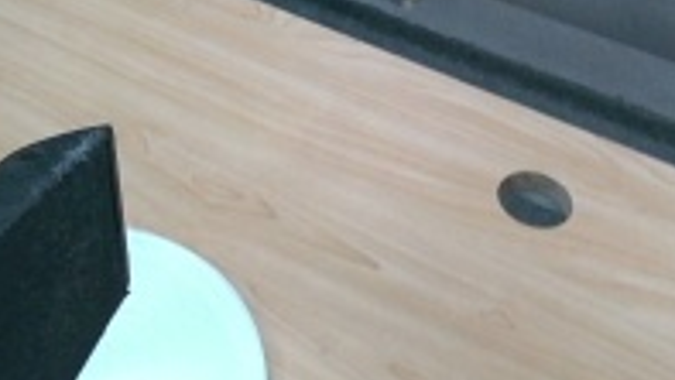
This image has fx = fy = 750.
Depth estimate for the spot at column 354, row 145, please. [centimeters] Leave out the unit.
50.9
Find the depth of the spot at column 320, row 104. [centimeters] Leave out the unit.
53.6
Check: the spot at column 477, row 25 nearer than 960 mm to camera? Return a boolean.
false
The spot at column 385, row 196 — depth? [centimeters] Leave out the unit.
48.1
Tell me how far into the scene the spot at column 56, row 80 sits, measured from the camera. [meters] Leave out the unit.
0.535
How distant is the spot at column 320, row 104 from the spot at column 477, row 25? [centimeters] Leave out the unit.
120.7
